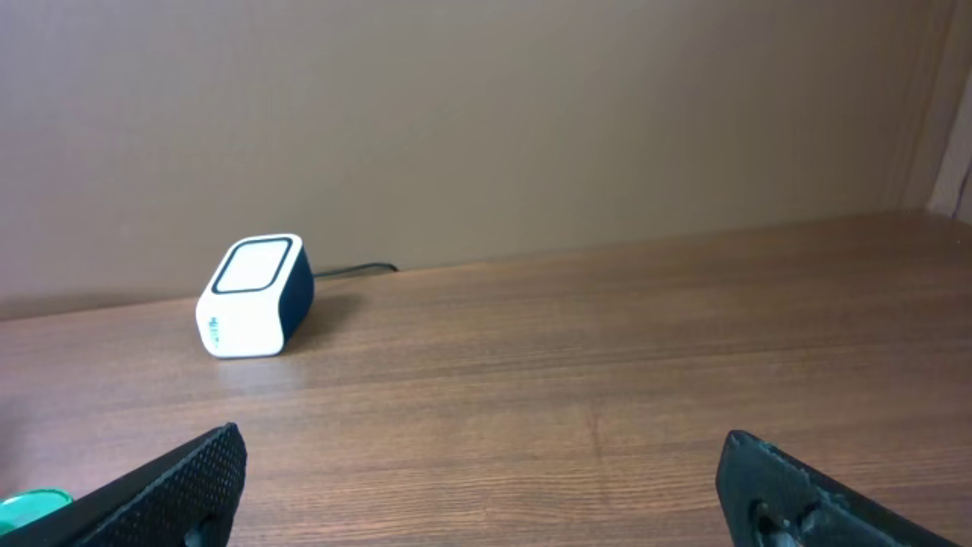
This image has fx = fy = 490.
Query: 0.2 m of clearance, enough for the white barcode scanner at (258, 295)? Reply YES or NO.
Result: YES
